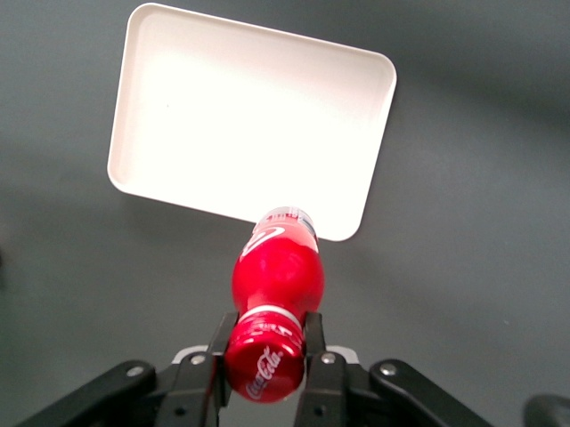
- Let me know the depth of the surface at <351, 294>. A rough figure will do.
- 53 cm
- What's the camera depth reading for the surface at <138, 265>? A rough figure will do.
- 53 cm
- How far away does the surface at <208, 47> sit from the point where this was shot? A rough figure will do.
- 48 cm
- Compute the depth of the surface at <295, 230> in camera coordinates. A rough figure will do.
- 19 cm
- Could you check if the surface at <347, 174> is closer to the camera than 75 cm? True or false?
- True
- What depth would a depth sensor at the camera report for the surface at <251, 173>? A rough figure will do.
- 51 cm
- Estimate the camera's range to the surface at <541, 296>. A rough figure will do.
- 52 cm
